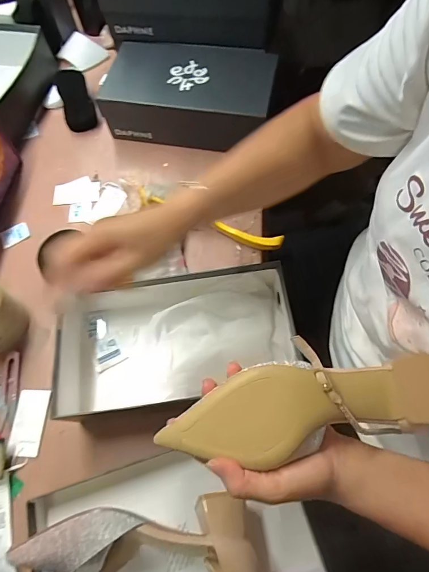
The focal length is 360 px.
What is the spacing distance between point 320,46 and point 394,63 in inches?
37.03

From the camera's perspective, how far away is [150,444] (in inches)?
18.61

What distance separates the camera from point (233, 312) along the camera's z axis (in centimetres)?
52.8

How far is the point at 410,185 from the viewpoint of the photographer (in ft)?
0.919

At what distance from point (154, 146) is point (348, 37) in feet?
2.535

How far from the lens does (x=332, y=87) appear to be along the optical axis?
13.11 inches

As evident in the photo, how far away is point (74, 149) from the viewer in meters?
0.664

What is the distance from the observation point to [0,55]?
738mm

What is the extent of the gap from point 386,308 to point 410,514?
165mm

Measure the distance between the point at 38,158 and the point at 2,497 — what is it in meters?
0.537

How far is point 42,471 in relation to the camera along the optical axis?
476 mm

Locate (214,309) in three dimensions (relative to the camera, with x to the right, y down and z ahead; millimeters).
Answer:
(-1, 31, 523)

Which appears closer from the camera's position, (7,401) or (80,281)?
(80,281)

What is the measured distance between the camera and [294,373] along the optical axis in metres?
0.320

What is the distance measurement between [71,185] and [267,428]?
0.534 m

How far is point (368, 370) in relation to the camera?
0.337 metres

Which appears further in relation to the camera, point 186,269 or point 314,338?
point 186,269

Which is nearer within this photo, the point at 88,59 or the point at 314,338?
the point at 314,338

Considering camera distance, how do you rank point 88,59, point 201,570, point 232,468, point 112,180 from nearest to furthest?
1. point 232,468
2. point 201,570
3. point 112,180
4. point 88,59

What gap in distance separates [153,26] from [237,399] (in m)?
0.648

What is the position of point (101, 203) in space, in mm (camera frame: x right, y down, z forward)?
(-198, -146, 620)

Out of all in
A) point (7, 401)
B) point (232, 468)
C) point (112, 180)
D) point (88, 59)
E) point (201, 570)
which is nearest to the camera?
point (232, 468)

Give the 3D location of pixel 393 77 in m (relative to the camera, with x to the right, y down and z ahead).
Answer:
(0.130, -0.153, 0.259)
